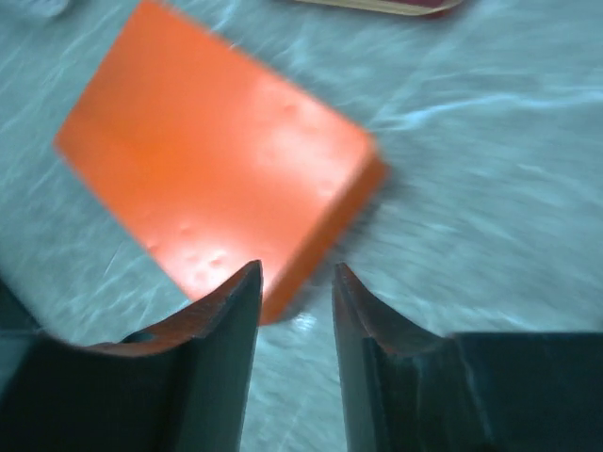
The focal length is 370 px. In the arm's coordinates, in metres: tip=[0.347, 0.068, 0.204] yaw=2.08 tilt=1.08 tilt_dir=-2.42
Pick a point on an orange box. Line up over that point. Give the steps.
Orange box: at (222, 167)
Where the gripper would land: (386, 278)
Gap right in the image ≈ -0.125 m
Gap up in the image ≈ 0.096 m
Image right, in the arm's axes = (cos(yaw), sin(yaw)) = (cos(2.08), sin(2.08)) = (-0.487, 0.873)
Image up, in the arm's axes = (-sin(yaw), cos(yaw)) = (-0.873, -0.487)
Move = gap right · image right + gap up · image up = -0.125 · (-0.487, 0.873) + 0.096 · (-0.873, -0.487) = (-0.023, -0.156) m
Goal = tip + move = (0.347, 0.068) + (-0.023, -0.156) = (0.324, -0.088) m
Distance to move = √((-0.023)² + (-0.156)²) = 0.158 m
Lined up to begin with (within 0.02 m)? 0.158 ≥ 0.02, so no
